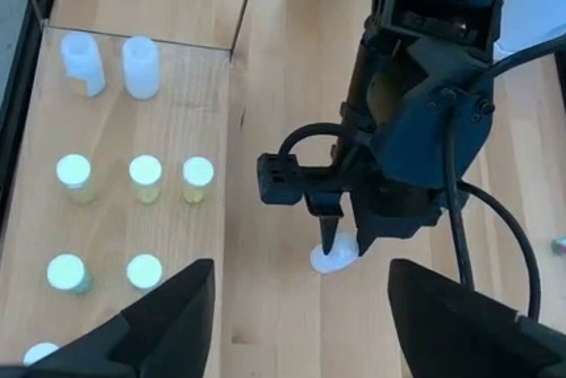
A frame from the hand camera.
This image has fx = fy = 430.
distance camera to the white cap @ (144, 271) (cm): 33.2
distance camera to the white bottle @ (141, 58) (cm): 38.8
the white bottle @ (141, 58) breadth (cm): 3.4
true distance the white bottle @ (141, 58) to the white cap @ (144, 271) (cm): 19.6
